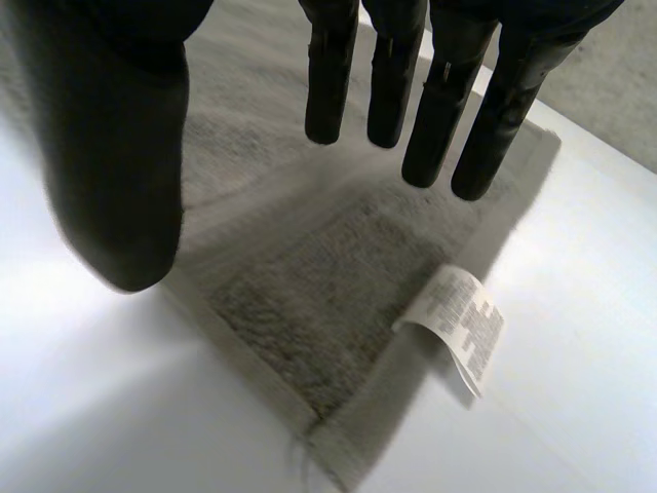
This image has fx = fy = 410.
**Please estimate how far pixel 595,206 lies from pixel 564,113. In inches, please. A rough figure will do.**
Roughly 10 in in a straight line.

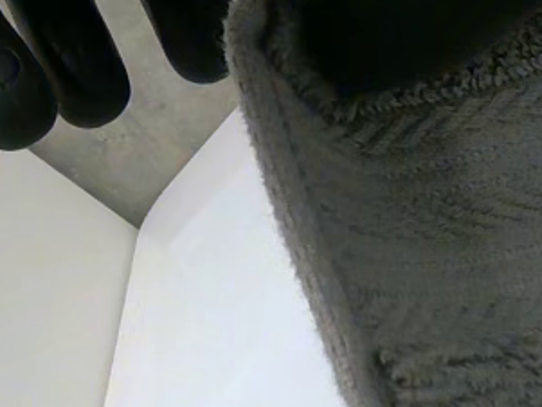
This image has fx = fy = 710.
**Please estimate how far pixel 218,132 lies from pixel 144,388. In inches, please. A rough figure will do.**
Roughly 12 in in a straight line.

